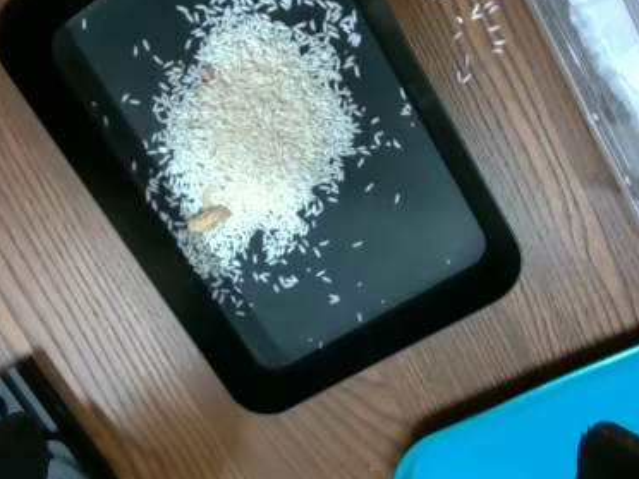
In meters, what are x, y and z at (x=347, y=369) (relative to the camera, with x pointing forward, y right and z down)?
(0.358, 0.018, 0.084)

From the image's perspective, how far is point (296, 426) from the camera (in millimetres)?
379

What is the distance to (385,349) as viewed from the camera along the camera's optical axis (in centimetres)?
35.5

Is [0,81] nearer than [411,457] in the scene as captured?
Yes

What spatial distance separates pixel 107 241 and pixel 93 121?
2.96 inches

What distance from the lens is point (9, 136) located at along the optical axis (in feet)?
1.124

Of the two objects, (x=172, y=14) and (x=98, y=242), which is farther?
(x=98, y=242)

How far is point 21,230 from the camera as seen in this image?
0.357m

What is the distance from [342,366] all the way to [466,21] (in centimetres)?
22.0

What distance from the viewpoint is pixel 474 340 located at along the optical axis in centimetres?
35.8

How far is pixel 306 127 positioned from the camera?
32.9 cm

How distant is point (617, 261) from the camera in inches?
13.45

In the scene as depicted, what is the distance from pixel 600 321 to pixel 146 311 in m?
0.291

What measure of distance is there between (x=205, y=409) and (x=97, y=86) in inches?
8.65

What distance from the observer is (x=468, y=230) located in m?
0.340

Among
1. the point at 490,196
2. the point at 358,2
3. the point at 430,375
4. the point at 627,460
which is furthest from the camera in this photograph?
the point at 430,375

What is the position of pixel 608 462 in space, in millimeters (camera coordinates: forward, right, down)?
(86, 45, 35)
